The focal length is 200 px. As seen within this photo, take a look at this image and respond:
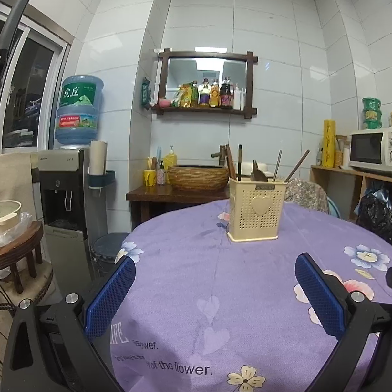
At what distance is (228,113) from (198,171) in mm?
594

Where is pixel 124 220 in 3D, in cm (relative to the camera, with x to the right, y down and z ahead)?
(-43.7, 15.1, 115.8)

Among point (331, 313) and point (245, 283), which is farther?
point (245, 283)

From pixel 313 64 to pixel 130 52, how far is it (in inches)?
58.26

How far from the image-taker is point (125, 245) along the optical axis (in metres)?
0.442

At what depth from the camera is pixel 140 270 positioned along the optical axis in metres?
0.345

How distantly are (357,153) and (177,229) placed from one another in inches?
46.60

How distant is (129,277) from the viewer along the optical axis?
0.098m

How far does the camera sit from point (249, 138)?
1416 mm

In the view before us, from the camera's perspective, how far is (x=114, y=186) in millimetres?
1120

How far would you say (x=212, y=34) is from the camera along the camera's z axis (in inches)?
49.24

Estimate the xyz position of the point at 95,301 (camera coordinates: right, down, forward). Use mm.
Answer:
(-42, 42, 65)

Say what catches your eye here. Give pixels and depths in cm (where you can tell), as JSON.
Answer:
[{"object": "woven basket", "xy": [197, 176], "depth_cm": 105.2}, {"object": "water dispenser", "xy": [65, 189]}, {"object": "cream perforated utensil holder", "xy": [256, 211], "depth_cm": 47.2}, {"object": "microwave", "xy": [376, 150], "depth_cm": 73.6}]

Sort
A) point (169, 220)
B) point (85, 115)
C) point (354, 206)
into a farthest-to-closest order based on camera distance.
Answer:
point (354, 206) → point (85, 115) → point (169, 220)

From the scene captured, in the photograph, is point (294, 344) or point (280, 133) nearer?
point (294, 344)

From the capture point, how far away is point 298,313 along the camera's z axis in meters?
0.227

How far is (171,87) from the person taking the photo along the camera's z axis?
1.377 metres

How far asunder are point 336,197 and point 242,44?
147.1 cm
